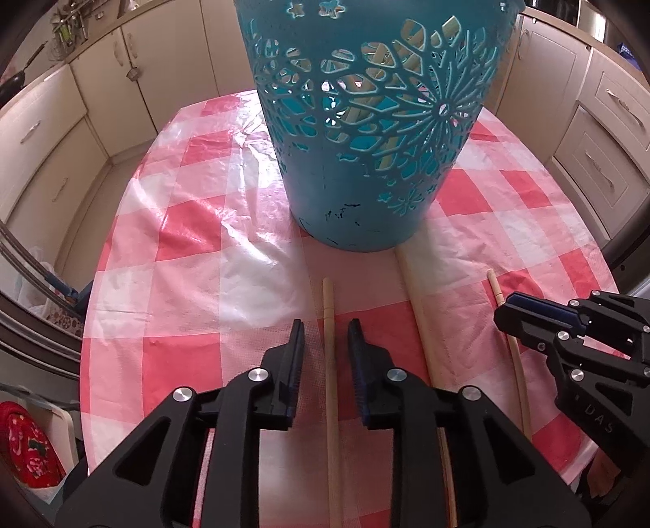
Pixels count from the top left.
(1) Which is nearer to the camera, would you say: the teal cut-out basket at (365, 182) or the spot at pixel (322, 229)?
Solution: That's the teal cut-out basket at (365, 182).
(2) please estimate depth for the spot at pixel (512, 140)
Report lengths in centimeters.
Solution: Somewhere near 24.3 centimeters.
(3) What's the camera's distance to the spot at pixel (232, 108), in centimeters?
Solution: The depth is 26.7 centimeters.
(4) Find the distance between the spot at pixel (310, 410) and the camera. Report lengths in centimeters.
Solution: 10.7 centimeters or so.
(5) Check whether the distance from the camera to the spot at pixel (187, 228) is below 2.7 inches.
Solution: No
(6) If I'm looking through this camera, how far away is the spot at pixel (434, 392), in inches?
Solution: Maybe 2.8 inches.
